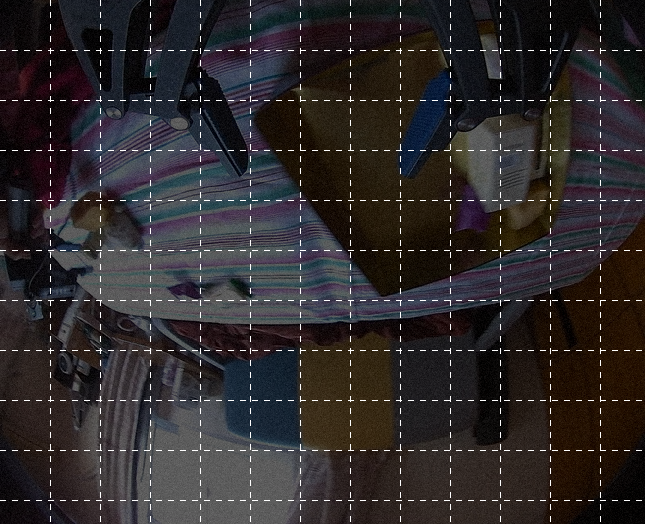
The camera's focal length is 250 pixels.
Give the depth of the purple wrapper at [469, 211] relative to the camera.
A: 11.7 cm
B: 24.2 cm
B
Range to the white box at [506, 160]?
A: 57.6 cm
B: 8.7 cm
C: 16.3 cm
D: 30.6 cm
C
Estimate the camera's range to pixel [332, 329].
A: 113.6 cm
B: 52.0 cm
B
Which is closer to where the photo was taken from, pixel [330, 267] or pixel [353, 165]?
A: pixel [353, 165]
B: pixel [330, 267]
A
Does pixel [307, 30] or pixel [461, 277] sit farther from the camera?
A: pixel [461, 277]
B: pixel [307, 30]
A
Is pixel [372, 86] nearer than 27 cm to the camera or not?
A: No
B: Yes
B
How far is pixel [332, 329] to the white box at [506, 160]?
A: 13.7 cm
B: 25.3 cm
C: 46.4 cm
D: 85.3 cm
C
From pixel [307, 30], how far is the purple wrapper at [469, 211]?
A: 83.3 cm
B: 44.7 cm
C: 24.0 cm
C
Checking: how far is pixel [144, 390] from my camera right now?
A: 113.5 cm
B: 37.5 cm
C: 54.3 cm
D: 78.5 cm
A
